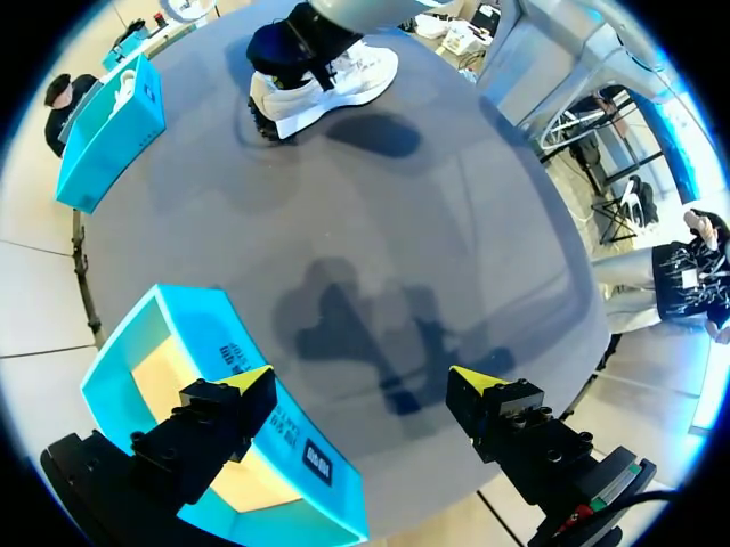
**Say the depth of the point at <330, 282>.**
32 centimeters.

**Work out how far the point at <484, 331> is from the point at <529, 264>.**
15 centimeters.

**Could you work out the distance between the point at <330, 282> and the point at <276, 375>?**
15 centimeters.

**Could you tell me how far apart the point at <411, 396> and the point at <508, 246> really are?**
28 centimeters.

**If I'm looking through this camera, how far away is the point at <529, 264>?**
35 centimeters.

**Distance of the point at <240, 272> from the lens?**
31 centimeters.

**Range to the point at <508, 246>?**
35 centimeters.

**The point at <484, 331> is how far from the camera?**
33 centimeters.

